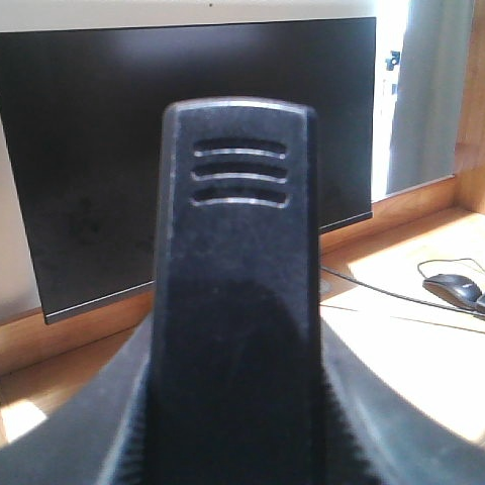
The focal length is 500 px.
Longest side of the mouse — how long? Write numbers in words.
Eighty-two millimetres.
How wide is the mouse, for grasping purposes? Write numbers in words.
Forty-nine millimetres.
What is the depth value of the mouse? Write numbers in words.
Eight hundred sixty-one millimetres.
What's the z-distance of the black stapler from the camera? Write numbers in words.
Ninety-nine millimetres.
